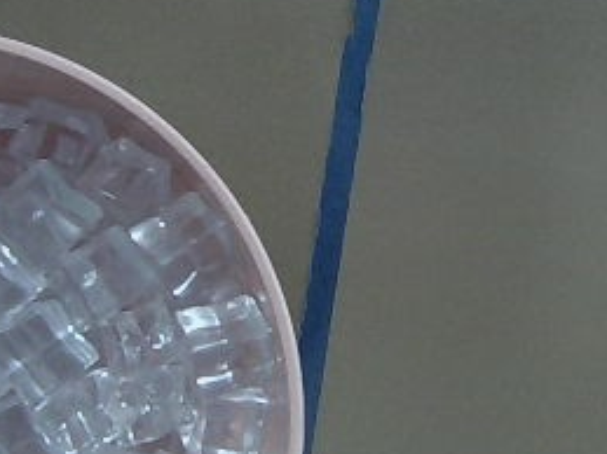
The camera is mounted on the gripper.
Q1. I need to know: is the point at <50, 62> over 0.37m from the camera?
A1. no

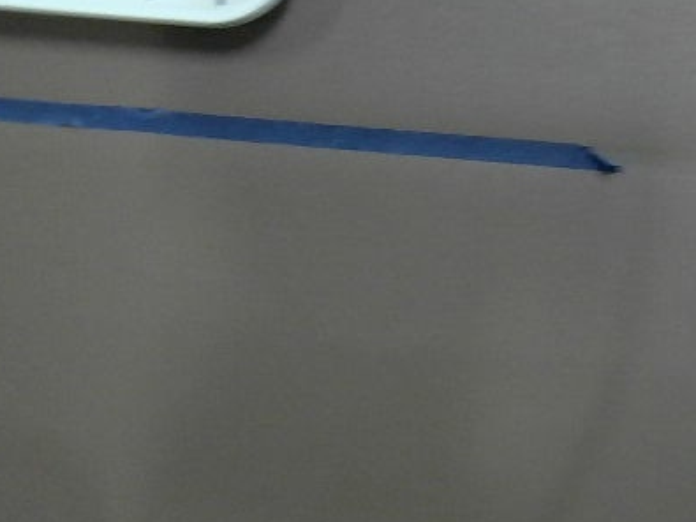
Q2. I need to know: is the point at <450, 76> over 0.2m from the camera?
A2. yes

